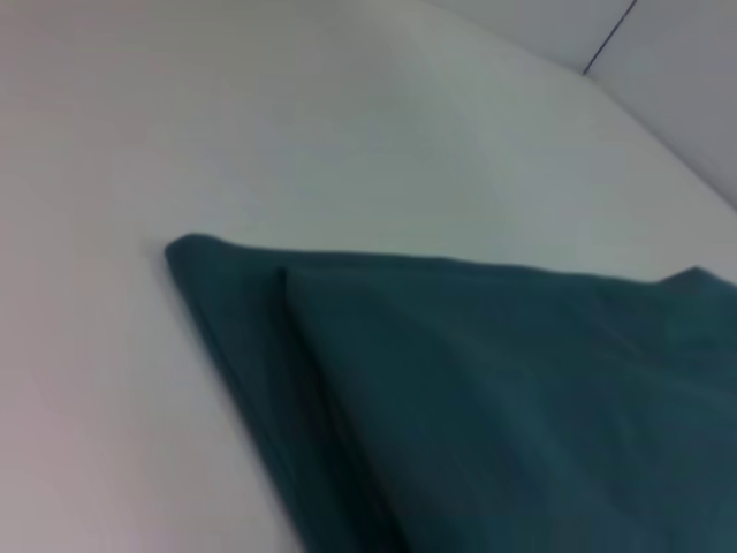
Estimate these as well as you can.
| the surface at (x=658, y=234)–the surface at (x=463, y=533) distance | 20.9 inches |
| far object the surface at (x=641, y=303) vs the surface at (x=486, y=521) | the surface at (x=641, y=303) |
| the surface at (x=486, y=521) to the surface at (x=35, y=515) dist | 6.3 inches |
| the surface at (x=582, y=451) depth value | 13.5 inches |
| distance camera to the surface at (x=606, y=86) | 46.5 inches |
